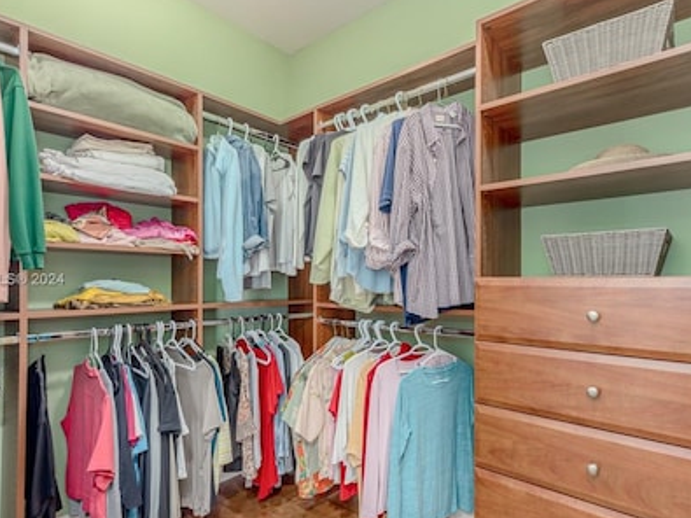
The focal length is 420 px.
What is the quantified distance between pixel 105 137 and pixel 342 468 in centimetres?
188

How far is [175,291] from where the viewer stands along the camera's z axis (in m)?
2.40

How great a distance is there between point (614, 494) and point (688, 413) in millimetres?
316

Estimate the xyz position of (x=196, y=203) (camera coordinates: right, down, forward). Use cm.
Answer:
(-71, -27, 226)

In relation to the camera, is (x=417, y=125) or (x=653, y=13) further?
(x=417, y=125)

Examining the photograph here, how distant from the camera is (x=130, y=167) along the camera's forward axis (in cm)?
207

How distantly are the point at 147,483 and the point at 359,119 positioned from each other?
1983mm

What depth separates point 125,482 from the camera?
1801mm

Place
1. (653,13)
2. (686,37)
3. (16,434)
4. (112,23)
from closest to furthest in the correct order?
1. (653,13)
2. (686,37)
3. (16,434)
4. (112,23)

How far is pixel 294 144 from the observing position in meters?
2.88

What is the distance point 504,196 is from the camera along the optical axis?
1.63 metres

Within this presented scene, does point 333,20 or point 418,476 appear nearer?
point 418,476

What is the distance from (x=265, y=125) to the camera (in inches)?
104

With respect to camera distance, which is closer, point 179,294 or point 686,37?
point 686,37

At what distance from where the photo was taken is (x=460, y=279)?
1641 mm

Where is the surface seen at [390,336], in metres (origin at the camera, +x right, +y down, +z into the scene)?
(0.26, 0.41, 2.17)

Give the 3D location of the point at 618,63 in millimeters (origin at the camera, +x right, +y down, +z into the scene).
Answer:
(857, -604, 1244)

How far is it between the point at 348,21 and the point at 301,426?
2333 mm

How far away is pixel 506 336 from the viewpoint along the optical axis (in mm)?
1369

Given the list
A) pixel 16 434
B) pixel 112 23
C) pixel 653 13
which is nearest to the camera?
pixel 653 13

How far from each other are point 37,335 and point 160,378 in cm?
48

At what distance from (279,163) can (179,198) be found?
616 millimetres

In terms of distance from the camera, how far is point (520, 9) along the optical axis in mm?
1461
